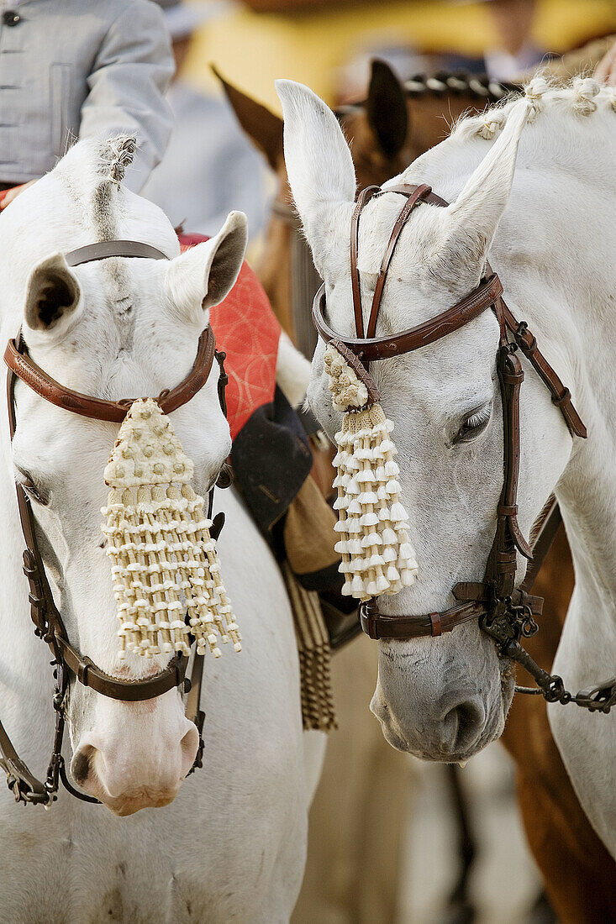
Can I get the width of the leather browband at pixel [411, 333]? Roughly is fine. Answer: 2 centimeters.
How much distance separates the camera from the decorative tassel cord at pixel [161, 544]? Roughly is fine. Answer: 131 centimeters.
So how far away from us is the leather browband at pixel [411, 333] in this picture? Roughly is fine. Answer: 141 centimeters.
